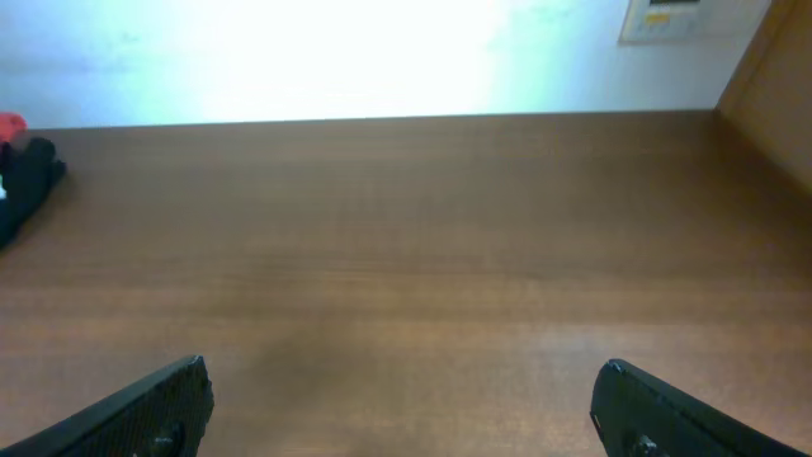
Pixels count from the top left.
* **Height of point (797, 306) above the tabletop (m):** 0.000
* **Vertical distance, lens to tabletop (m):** 0.410
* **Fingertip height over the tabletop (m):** 0.319
